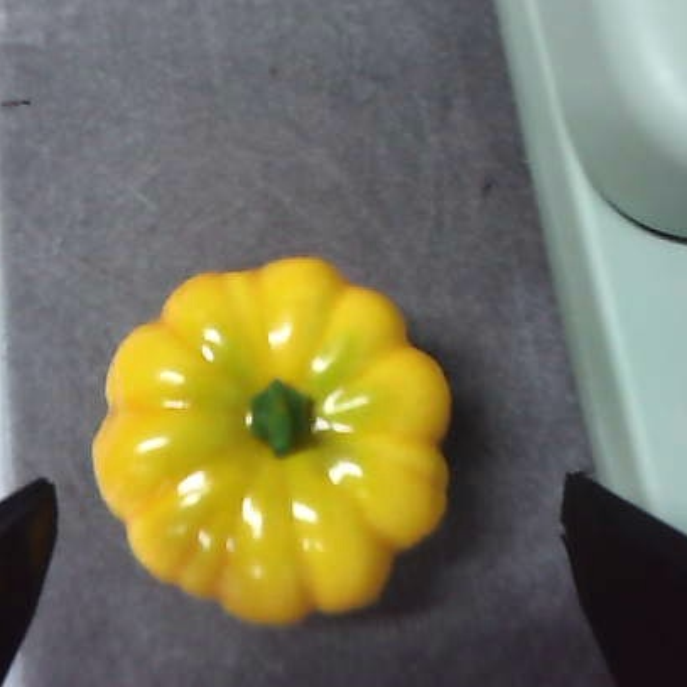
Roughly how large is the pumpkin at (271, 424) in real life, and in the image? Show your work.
Real size ≈ 7.6 cm
Opposite edges: (263, 621), (278, 262)
Size in the image = √((278 − 263)² + (621 − 262)²) = 359 px
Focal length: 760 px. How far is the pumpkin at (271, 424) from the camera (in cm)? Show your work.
Depth = focal length × real size / size in the image = 760 × 7.6 / 359 = 16.1 cm
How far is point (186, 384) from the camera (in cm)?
15.9
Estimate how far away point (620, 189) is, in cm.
15.5
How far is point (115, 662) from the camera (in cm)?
19.5
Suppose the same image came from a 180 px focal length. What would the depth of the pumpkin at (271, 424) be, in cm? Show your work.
Depth = focal length × real size / size in the image = 180 × 7.6 / 359 = 3.8 cm
